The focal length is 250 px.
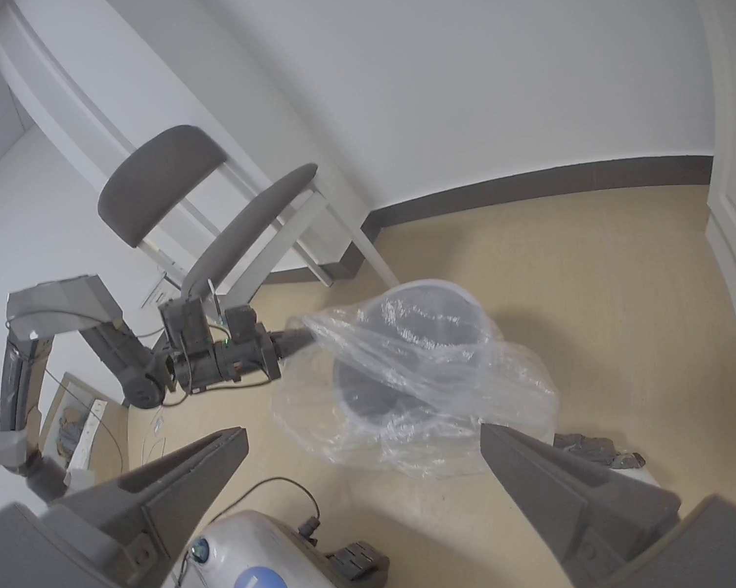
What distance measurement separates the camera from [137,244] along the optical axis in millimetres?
541

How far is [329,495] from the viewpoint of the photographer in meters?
0.46

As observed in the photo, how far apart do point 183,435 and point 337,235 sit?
118.2 cm

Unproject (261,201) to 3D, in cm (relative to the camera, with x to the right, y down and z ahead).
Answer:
(-22.1, -19.6, 48.9)

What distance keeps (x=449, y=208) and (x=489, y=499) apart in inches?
33.18

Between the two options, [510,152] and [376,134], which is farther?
[376,134]

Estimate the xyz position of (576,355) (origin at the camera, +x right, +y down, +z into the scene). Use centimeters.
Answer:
(38.9, 11.0, 38.3)

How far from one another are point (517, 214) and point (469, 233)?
0.521 ft

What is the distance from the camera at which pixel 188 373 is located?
286mm

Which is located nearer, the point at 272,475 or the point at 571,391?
the point at 571,391

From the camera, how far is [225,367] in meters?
0.30

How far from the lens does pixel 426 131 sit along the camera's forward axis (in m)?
0.67

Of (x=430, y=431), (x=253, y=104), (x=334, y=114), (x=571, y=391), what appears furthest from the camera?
(x=334, y=114)

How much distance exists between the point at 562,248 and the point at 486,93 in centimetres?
43.6

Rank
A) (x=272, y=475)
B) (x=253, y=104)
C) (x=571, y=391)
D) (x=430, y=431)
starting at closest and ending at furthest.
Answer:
(x=430, y=431), (x=571, y=391), (x=272, y=475), (x=253, y=104)

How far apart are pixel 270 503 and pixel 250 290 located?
0.56 metres

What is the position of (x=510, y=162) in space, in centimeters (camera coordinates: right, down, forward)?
(41.6, -38.6, 63.6)

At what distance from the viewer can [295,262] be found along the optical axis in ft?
3.46

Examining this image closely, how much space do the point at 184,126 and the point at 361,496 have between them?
107.2 centimetres

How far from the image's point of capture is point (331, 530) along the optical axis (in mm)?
397

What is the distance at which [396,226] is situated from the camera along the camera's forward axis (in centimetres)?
102.3

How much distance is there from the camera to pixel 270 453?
618 millimetres

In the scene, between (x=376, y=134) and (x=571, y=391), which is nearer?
(x=571, y=391)
